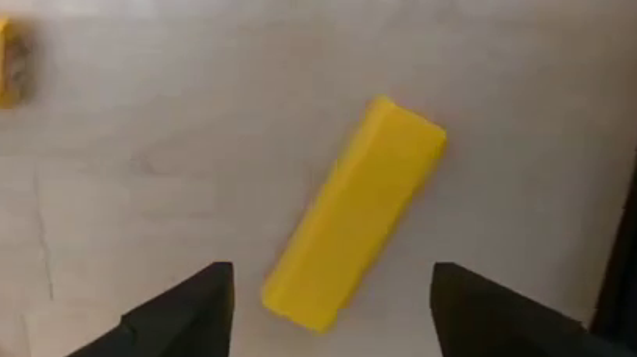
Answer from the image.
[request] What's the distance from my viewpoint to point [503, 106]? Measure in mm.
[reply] 158 mm.
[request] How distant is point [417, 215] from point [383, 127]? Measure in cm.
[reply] 3.6 cm.
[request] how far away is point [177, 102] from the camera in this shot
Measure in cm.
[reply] 15.0 cm.
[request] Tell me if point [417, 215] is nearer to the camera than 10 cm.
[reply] No.
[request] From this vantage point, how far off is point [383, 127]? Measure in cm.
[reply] 14.7 cm.
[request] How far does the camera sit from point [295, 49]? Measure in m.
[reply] 0.148 m.
